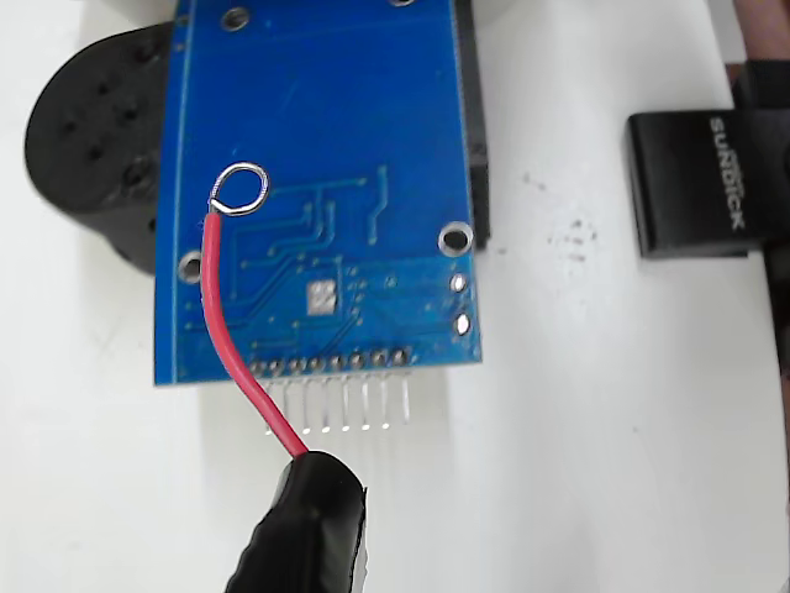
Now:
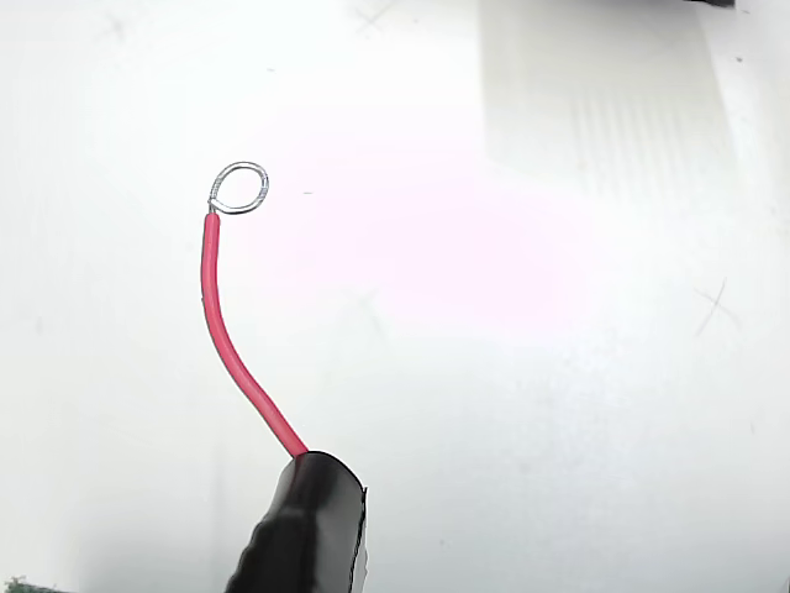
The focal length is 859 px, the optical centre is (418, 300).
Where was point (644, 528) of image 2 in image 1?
out of view
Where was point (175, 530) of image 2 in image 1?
out of view
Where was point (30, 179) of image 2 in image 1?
out of view
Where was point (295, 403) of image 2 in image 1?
out of view
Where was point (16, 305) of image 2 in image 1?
out of view
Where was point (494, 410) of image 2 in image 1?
out of view
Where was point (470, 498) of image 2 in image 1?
out of view
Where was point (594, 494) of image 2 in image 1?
out of view
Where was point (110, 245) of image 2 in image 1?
out of view
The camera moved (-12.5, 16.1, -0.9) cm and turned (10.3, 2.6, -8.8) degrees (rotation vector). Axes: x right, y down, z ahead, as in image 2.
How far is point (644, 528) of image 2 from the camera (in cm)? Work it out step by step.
Same point in image 1: out of view, so can't triangulate
Estimated depth: about 33.0 cm
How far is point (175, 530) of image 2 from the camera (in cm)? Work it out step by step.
Same point in image 1: out of view, so can't triangulate
Estimated depth: about 32.3 cm
